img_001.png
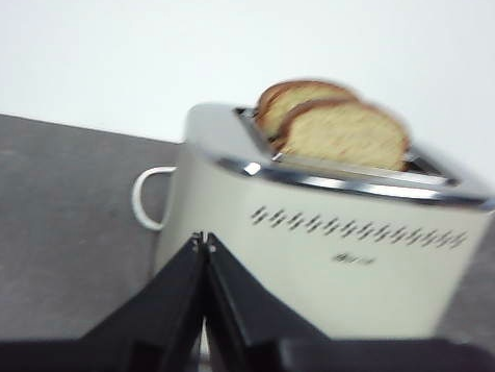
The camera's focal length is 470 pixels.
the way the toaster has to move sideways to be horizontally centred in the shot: left.
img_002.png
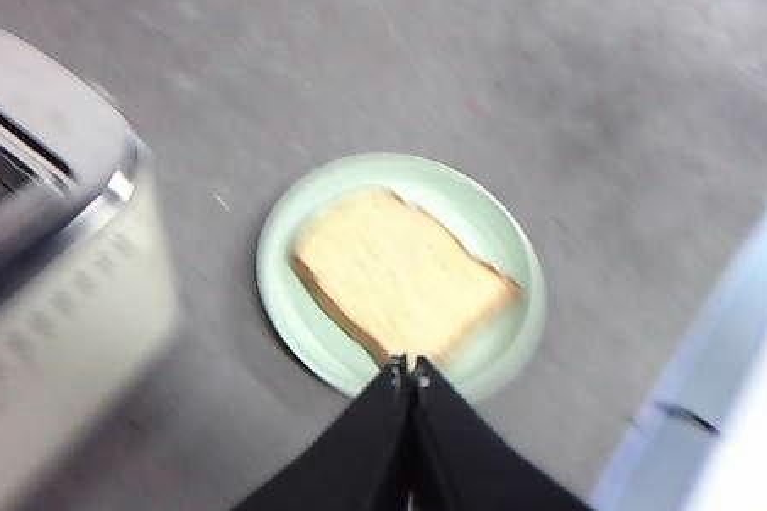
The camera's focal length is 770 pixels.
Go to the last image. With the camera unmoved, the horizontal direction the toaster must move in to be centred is right.
